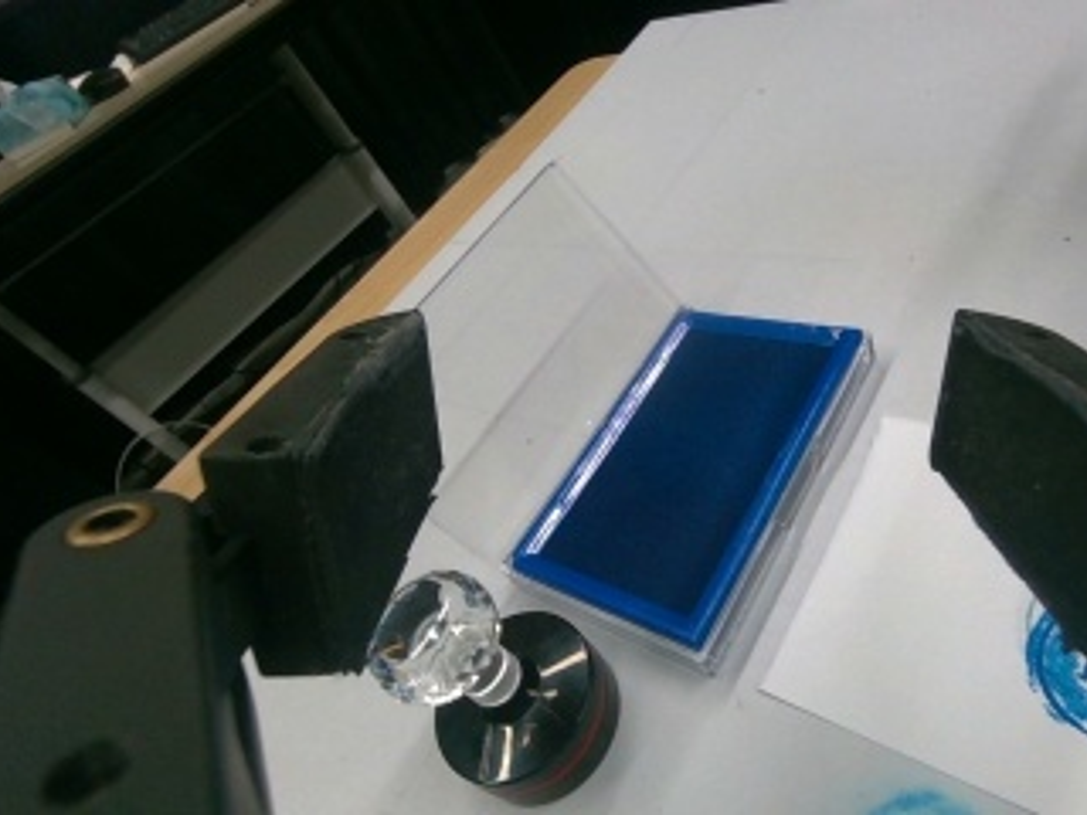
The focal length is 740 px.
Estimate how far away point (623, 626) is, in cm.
23.7
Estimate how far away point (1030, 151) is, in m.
0.33
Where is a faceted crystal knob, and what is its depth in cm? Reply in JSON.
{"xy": [439, 660], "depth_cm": 18.0}
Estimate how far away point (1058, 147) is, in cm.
32.3
